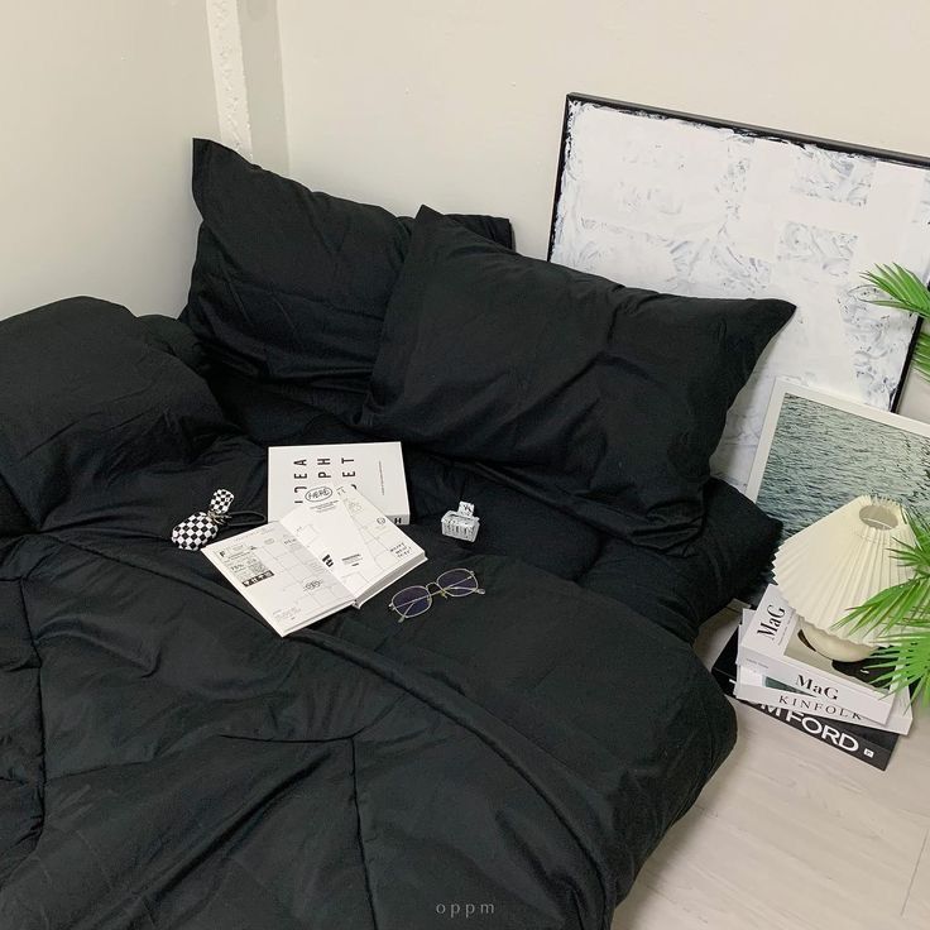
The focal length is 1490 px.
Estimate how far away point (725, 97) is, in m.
2.323
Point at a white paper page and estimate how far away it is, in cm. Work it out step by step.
Position in the image: (278, 576)
Opposite edges: (214, 542), (335, 612)
Size in pixels = √((335 − 214)² + (612 − 542)²) = 140 px
Actual size ≈ 20.7 cm
Distance = focal length × actual size ÷ size in pixels = 1490 × 20.7 ÷ 140 = 220.3 cm
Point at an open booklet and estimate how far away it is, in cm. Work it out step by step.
Position in the image: (315, 559)
Opposite edges: (226, 576), (408, 538)
Size in pixels = √((408 − 226)² + (576 − 538)²) = 186 px
Actual size ≈ 28.1 cm
Distance = focal length × actual size ÷ size in pixels = 1490 × 28.1 ÷ 186 = 225.1 cm
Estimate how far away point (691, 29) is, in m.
2.309
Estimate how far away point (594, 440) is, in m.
2.334
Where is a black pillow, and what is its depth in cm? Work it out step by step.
Position in the image: (564, 378)
Opposite edges: (386, 321), (719, 431)
Size in pixels = √((719 − 386)² + (431 − 321)²) = 351 px
Actual size ≈ 55.8 cm
Distance = focal length × actual size ÷ size in pixels = 1490 × 55.8 ÷ 351 = 236.9 cm
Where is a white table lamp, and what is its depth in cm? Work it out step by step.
Position in the image: (843, 571)
Opposite edges: (810, 643), (877, 497)
Size in pixels = √((877 − 810)² + (643 − 497)²) = 161 px
Actual size ≈ 24.3 cm
Distance = focal length × actual size ÷ size in pixels = 1490 × 24.3 ÷ 161 = 224.9 cm
